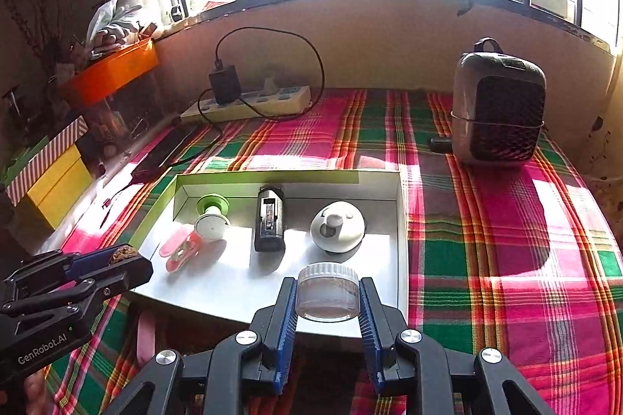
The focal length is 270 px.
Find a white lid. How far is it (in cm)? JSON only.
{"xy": [318, 269], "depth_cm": 11.2}
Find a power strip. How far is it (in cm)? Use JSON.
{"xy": [288, 100], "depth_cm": 40.7}
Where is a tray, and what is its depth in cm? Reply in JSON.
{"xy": [228, 281], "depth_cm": 21.0}
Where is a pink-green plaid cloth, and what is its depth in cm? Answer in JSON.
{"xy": [517, 265], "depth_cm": 18.5}
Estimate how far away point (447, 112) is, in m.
0.385
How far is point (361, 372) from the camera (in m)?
0.151
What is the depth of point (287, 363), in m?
0.079
